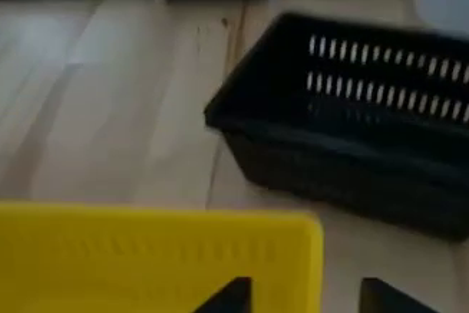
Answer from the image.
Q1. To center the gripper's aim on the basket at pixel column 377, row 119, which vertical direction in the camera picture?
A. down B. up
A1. B

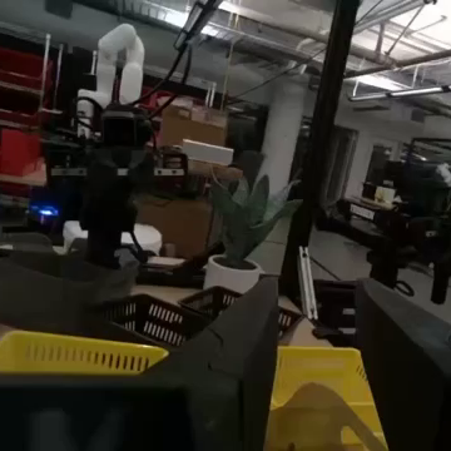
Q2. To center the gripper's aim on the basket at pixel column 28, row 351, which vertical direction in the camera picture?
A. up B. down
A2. B

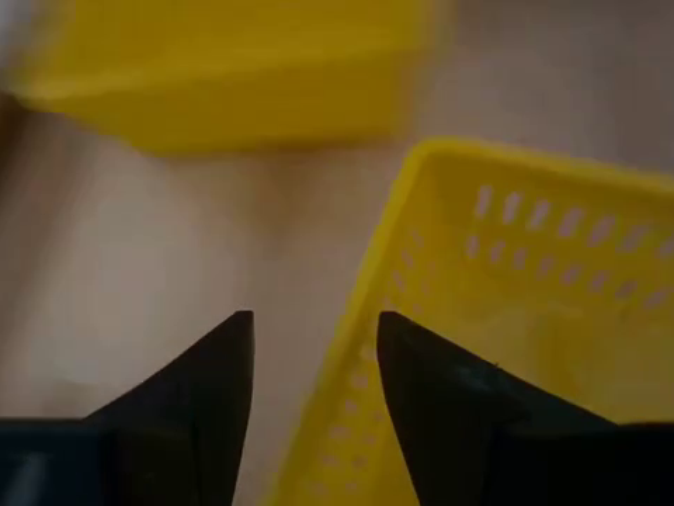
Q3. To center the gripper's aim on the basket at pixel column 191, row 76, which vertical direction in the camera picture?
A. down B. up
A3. B

